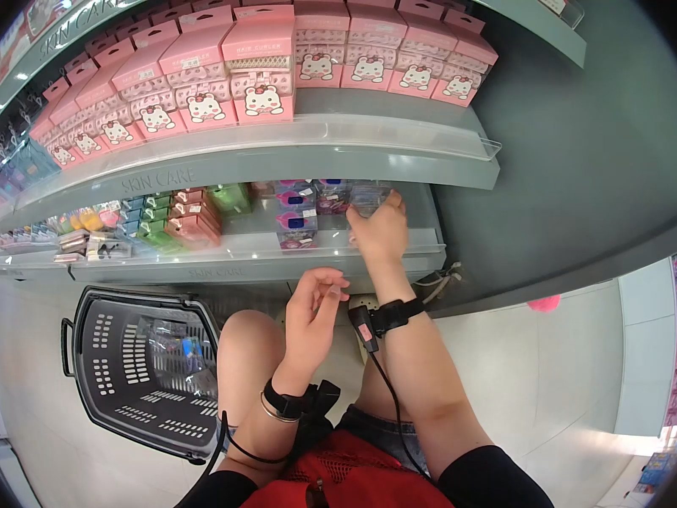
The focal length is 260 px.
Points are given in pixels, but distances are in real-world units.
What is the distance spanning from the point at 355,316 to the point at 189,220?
317 millimetres

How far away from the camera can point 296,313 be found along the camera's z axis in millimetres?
299

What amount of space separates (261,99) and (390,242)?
10.30 inches

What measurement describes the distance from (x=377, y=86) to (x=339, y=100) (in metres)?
0.063

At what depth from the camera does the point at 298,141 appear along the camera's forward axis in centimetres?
31.4

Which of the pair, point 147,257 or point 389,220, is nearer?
point 389,220

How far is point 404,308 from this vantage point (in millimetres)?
332

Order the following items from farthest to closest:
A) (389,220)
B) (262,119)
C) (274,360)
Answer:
1. (389,220)
2. (274,360)
3. (262,119)

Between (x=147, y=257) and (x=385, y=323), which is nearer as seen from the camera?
(x=385, y=323)

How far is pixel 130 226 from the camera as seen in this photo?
0.372 metres

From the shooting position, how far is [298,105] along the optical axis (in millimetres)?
340

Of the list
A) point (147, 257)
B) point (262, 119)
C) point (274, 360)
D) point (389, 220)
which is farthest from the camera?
point (147, 257)

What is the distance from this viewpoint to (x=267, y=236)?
1.614ft

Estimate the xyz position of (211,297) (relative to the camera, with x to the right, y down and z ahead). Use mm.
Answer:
(-454, 155, 839)

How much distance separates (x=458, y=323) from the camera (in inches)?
38.50

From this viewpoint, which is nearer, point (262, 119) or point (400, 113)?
point (262, 119)

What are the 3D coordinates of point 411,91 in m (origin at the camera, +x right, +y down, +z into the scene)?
(0.114, -0.254, 0.338)

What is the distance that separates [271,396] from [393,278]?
22.9 centimetres

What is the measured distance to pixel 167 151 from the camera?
0.286 meters

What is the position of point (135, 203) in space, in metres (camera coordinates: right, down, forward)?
(-0.401, -0.104, 0.394)

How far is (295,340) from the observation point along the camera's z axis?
297 mm

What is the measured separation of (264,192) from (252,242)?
0.118 metres

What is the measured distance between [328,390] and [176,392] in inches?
27.74
